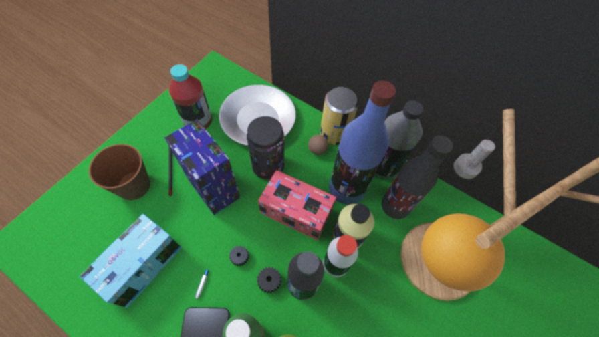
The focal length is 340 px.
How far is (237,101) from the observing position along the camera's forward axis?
0.786 meters

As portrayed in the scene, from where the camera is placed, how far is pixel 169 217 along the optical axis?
659 mm

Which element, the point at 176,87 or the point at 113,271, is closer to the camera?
the point at 113,271

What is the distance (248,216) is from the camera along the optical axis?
66.6cm

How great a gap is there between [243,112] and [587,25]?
67.0cm

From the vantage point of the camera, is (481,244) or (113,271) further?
(113,271)

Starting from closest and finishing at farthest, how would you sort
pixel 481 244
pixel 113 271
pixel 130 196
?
pixel 481 244, pixel 113 271, pixel 130 196

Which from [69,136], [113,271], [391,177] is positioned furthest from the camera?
[69,136]

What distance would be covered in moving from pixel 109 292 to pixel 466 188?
100.6 cm

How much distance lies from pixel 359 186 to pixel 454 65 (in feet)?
1.356

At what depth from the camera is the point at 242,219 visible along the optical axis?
663 millimetres

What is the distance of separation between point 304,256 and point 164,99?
1.775 ft

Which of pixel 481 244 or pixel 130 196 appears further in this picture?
pixel 130 196

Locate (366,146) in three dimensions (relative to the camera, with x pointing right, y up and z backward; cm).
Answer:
(10.0, 3.3, -50.9)

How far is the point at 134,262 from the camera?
0.543m

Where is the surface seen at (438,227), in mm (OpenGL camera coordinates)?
(121, -51, -294)

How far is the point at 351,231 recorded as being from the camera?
564mm

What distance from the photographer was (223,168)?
55.7 centimetres

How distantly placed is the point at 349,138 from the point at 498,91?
47.2 cm

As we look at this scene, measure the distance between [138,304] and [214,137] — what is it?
358 mm

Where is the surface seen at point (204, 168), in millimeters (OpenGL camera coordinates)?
(-149, 1, -535)

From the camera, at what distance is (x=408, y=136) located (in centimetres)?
58.6

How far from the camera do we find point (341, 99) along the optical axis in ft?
2.161
